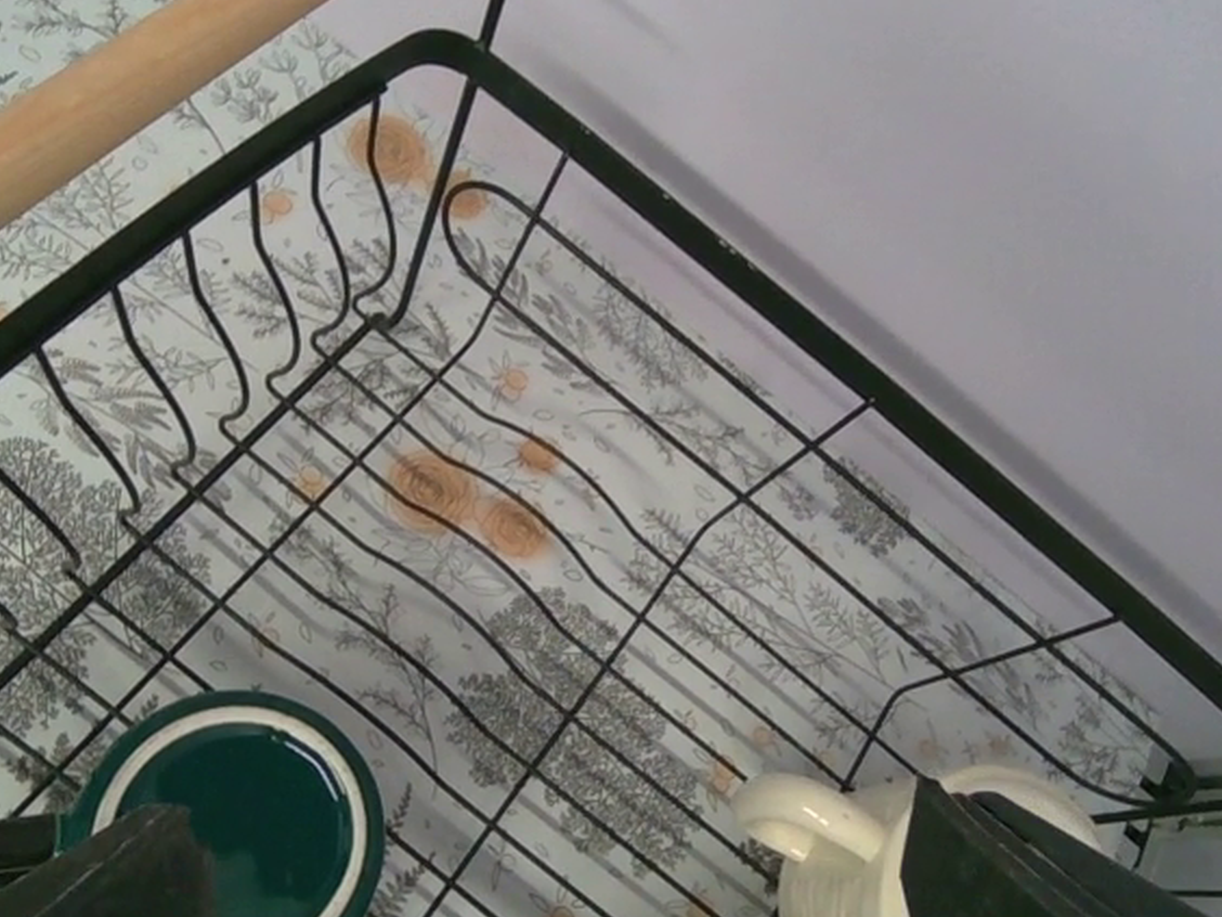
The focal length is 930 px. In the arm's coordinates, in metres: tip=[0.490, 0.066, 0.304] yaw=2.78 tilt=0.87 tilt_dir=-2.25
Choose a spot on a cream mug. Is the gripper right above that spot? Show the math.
Cream mug: at (861, 902)
Going straight down, the gripper lands at: (360, 870)
Offset right in the image ≈ 0.179 m
Offset up in the image ≈ -0.009 m
Image right, in the arm's axes = (cos(yaw), sin(yaw)) = (cos(2.78), sin(2.78)) = (-0.935, 0.354)
Image up, in the arm's axes = (-sin(yaw), cos(yaw)) = (-0.354, -0.935)
Move = offset right * image right + offset up * image up = 0.179 * (-0.935, 0.354) + (-0.009) * (-0.354, -0.935) = (-0.164, 0.072) m
Target = tip + move = (0.490, 0.066) + (-0.164, 0.072) = (0.326, 0.138) m
Distance to move = sqrt((-0.164)^2 + 0.072^2) = 0.179 m
Lined up (within 0.02 m)? 0.179 >= 0.02, so no
